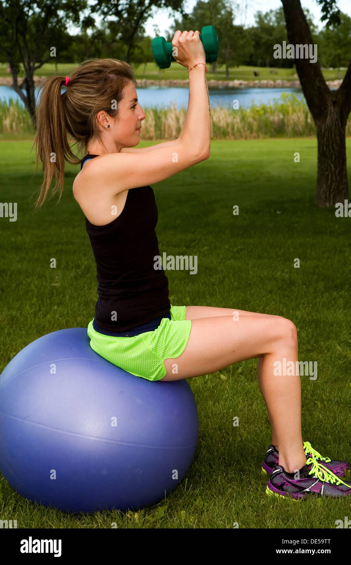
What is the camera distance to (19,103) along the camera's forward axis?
2041 centimetres

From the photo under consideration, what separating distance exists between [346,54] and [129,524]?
44618 millimetres

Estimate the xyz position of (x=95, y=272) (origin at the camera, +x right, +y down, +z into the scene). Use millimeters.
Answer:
(-947, -118, 7824)

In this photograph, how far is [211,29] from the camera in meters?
3.12

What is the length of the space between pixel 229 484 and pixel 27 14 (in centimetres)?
1452

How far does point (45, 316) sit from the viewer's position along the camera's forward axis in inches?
253

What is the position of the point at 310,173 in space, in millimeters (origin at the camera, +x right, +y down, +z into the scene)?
(3196, -2571, 15602)

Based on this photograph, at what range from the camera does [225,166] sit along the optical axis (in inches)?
678

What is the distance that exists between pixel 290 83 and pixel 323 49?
3937 millimetres

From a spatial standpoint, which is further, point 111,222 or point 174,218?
point 174,218

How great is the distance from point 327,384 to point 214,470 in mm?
1559

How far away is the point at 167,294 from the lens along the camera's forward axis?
11.2ft

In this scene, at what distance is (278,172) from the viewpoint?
52.8 ft

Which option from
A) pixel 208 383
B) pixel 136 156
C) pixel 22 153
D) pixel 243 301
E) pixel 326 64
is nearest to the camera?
pixel 136 156

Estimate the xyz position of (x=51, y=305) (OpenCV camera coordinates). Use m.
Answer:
(-1.27, 0.23, 6.75)

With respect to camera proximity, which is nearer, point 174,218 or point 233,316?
point 233,316

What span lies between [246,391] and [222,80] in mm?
45225

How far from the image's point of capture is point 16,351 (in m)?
5.50

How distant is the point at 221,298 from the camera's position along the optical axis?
22.4 ft

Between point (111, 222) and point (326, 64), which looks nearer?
point (111, 222)

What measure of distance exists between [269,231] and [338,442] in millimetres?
5983

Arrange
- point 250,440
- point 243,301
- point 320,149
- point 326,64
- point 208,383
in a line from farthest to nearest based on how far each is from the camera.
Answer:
point 326,64, point 320,149, point 243,301, point 208,383, point 250,440

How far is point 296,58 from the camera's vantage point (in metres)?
10.2
